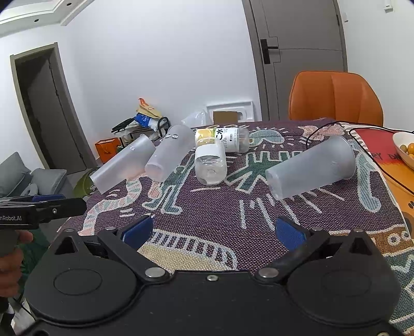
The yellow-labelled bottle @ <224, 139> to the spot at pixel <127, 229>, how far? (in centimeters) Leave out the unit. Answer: 37.6
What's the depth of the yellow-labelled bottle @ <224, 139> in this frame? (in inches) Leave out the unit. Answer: 17.7
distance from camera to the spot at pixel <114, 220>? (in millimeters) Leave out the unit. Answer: 339
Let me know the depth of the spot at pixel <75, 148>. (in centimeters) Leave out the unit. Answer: 239.8
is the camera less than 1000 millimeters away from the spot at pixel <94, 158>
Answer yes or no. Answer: No.
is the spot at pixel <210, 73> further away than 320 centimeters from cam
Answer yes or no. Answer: No.
